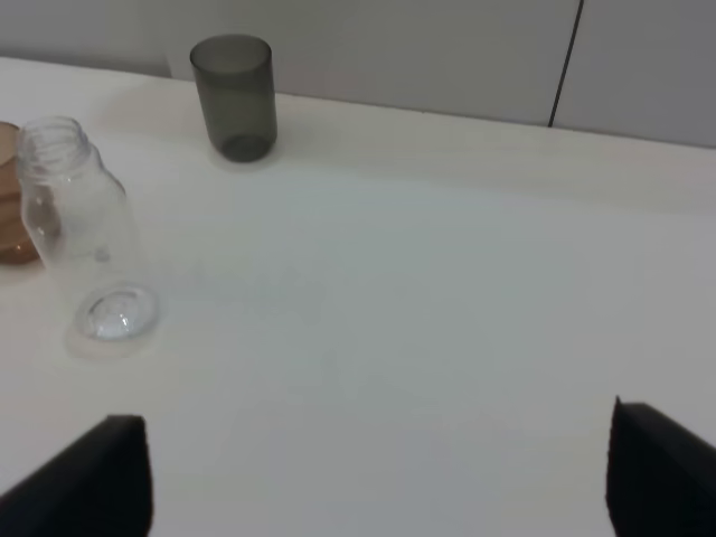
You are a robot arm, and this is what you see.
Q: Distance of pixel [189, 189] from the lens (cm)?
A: 58.5 centimetres
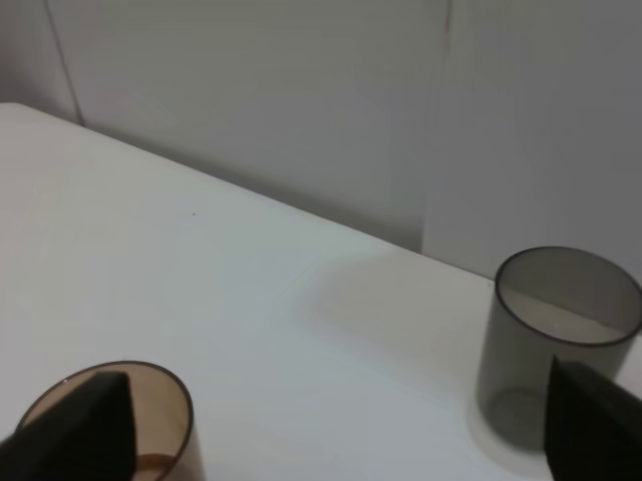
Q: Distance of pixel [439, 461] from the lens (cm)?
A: 34.3 centimetres
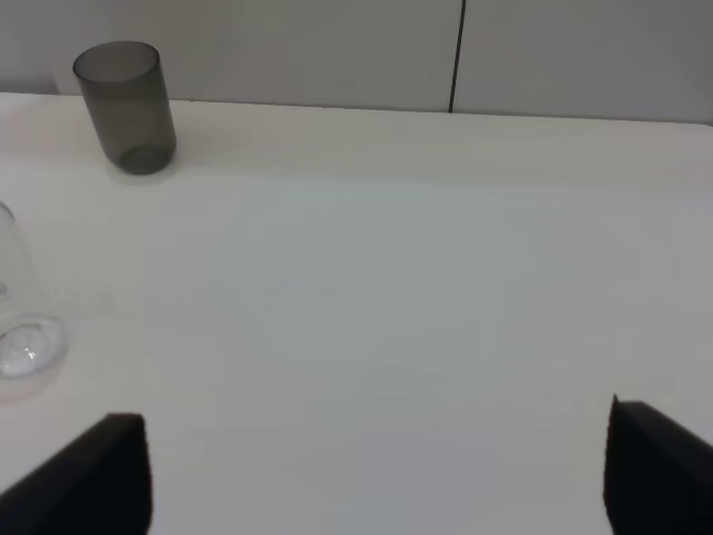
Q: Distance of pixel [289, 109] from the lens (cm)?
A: 68.2 centimetres
